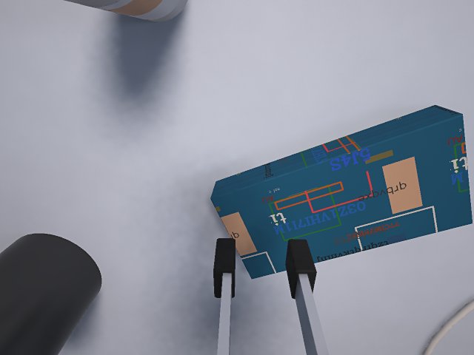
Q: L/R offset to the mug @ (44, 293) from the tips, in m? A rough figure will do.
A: left by 0.15 m
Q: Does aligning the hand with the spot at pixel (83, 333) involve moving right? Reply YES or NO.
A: NO
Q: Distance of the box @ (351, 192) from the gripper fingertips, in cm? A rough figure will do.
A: approx. 9 cm
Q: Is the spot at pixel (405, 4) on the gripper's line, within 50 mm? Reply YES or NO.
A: NO
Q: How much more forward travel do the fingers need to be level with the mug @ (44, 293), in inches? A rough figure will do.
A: approx. 2 in
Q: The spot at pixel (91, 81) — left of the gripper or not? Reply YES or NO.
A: YES
